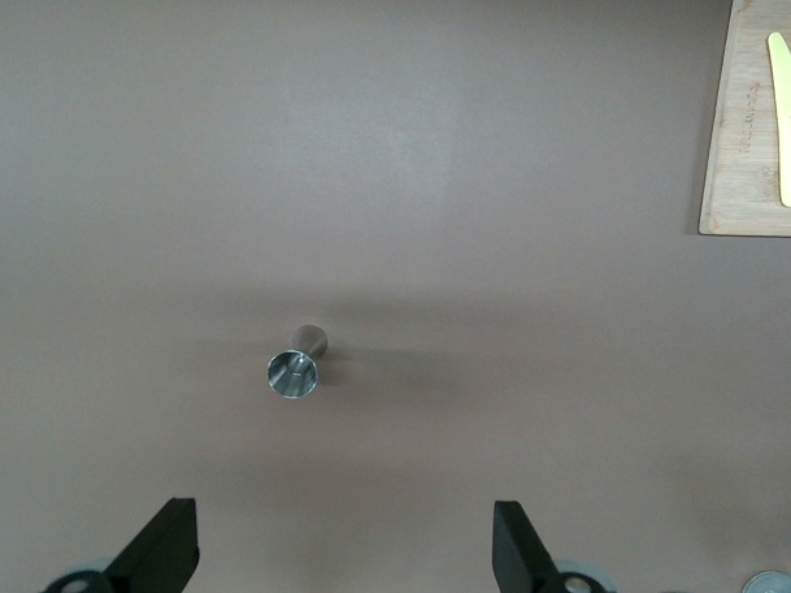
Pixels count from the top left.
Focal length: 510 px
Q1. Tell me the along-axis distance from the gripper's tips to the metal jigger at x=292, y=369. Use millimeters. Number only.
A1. 319

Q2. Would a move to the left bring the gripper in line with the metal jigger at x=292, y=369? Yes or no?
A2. yes

